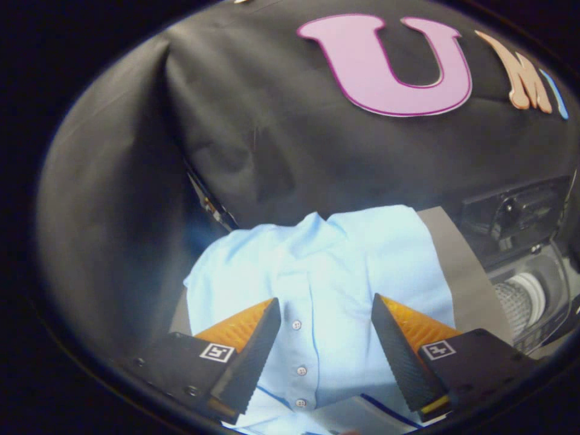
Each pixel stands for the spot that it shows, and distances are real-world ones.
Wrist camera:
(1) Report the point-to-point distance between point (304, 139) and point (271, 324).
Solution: 38.1 cm
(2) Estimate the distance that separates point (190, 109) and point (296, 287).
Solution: 46.8 cm
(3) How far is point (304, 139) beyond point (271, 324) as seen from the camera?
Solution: 25.8 cm
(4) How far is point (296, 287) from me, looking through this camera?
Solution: 18.4 cm
